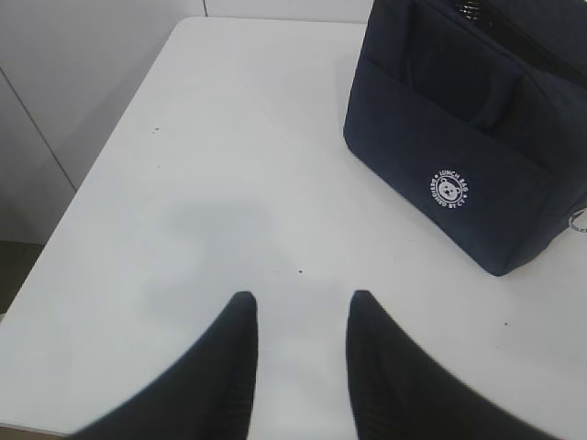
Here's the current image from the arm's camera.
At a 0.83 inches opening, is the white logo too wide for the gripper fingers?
Yep.
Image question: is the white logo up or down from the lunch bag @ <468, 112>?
Down.
